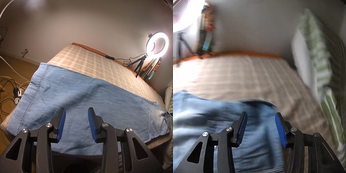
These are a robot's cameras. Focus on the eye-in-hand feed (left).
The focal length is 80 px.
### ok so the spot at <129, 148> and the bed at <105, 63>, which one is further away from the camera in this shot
the bed at <105, 63>

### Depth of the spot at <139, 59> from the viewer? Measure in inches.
about 19.6 in

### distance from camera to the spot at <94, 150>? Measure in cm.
about 12.8 cm

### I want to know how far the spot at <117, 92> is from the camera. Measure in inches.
about 11.2 in

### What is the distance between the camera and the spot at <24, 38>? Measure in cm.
about 45.2 cm

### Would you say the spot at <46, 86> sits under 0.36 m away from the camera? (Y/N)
Y

